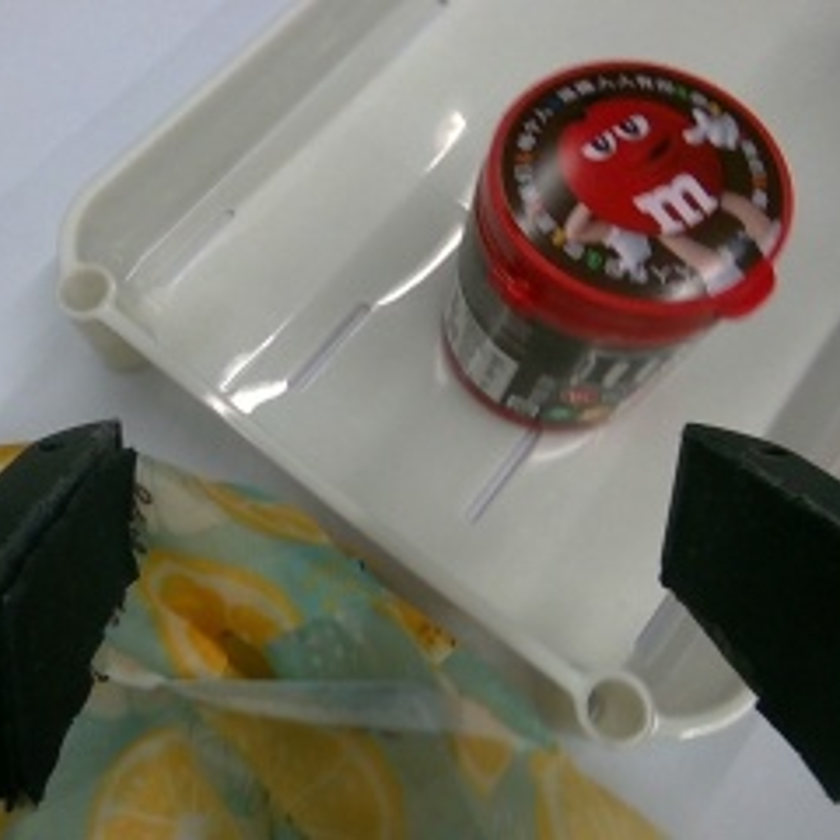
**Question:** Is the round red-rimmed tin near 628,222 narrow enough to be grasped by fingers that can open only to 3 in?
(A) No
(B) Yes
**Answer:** (B) Yes

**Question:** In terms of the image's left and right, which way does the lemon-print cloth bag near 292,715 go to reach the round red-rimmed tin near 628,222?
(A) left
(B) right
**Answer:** (B) right

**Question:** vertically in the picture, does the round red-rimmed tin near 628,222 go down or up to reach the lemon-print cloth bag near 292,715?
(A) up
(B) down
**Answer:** (B) down

